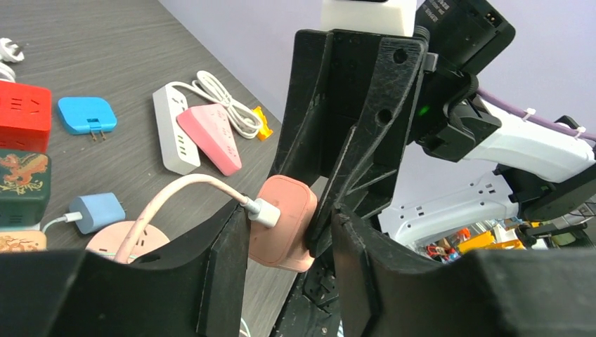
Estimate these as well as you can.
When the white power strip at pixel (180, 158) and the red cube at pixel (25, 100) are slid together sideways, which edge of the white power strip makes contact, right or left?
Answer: Left.
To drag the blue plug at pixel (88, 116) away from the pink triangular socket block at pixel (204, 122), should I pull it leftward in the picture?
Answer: Yes.
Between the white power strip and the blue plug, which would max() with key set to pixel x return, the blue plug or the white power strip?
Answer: The white power strip.
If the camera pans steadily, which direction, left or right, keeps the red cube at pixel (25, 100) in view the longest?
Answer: Left.
